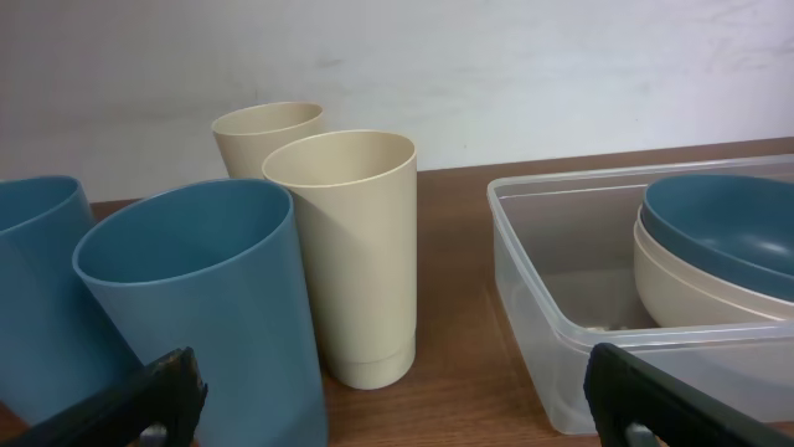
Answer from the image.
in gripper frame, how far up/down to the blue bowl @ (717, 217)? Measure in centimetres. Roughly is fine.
8 centimetres down
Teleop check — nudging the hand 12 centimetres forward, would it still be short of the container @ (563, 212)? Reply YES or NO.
YES
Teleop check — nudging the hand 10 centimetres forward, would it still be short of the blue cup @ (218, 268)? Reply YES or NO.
NO
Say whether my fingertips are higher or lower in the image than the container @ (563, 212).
Lower
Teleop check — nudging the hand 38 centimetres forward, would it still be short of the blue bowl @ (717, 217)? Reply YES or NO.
NO
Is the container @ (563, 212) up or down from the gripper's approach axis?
Down
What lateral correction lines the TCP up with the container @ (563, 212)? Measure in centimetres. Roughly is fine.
15 centimetres to the right
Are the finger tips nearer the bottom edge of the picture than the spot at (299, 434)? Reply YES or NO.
NO
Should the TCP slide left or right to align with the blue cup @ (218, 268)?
Left
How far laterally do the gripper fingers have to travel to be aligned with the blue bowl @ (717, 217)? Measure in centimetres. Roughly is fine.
28 centimetres to the right
